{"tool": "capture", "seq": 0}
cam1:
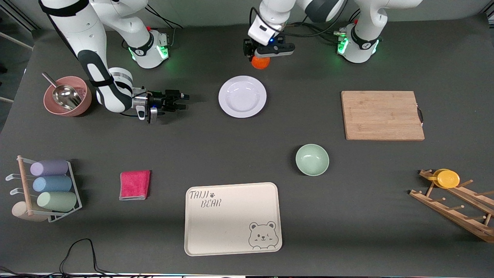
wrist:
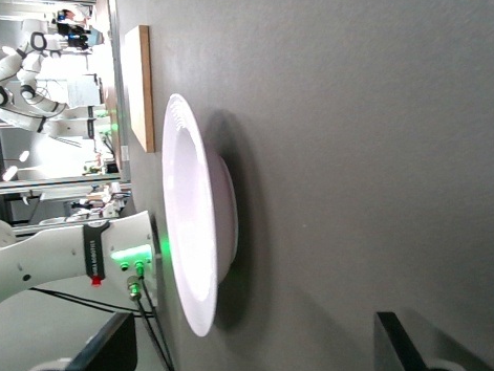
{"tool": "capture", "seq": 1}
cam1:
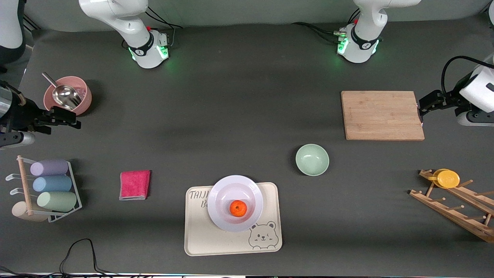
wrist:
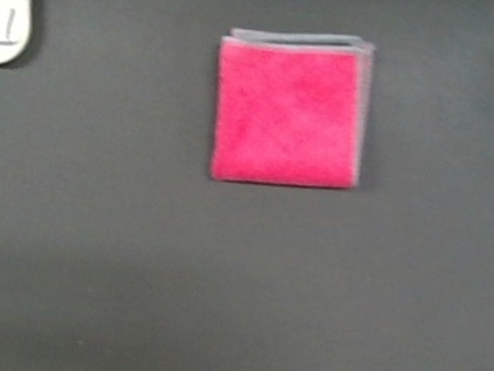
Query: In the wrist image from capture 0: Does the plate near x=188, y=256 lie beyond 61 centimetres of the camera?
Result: No.
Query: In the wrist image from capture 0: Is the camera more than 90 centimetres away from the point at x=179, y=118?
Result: No.
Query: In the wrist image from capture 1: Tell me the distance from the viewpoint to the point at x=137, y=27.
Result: 55.0 centimetres.
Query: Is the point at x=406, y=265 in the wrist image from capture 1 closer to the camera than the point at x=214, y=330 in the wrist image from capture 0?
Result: No.
